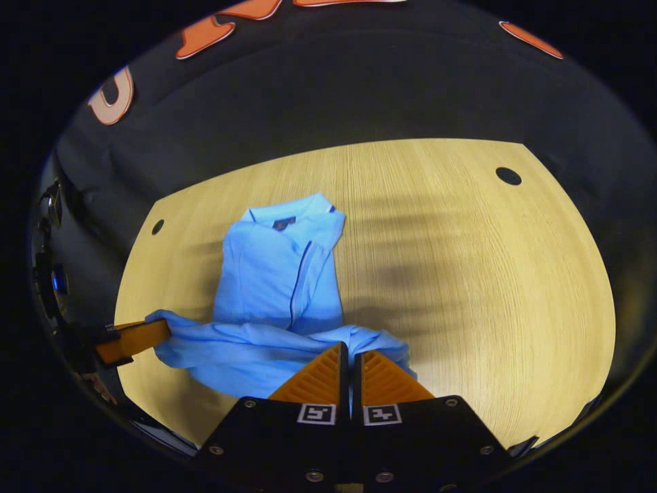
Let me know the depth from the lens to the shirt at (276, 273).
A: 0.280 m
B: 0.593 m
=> A: 0.280 m
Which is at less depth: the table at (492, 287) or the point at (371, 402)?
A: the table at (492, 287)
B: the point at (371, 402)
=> B: the point at (371, 402)
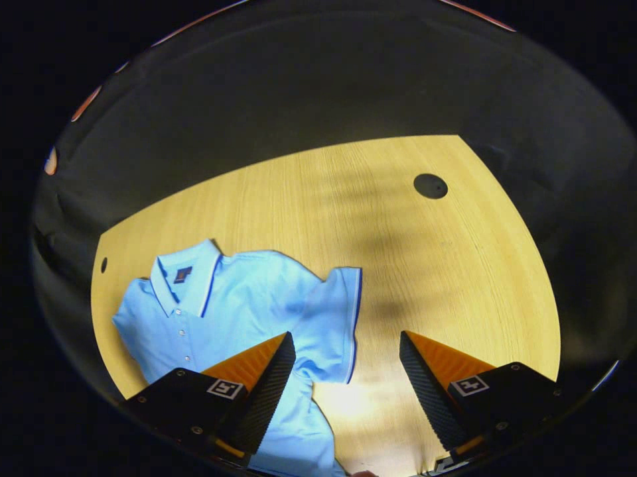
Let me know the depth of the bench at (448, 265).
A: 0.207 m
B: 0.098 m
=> A: 0.207 m
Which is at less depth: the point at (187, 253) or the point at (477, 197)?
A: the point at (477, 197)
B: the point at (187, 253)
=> A: the point at (477, 197)
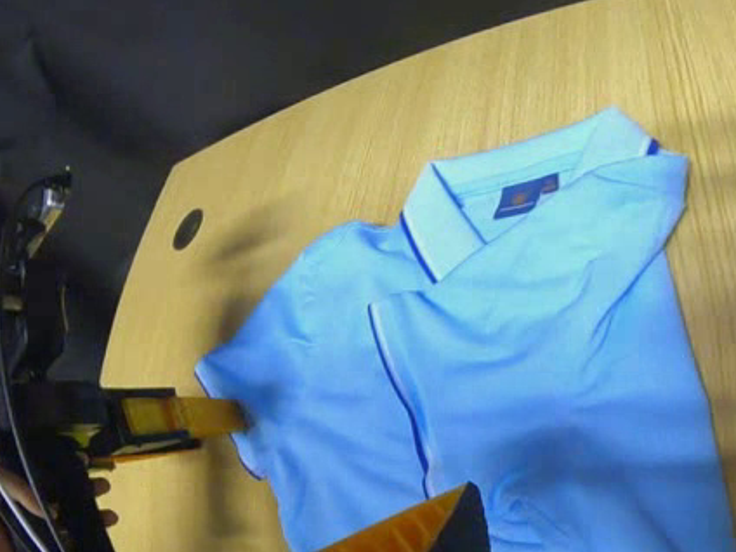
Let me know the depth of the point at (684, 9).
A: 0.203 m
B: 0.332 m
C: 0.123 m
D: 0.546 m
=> B: 0.332 m
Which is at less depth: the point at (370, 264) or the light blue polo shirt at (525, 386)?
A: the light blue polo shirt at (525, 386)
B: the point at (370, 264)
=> A: the light blue polo shirt at (525, 386)
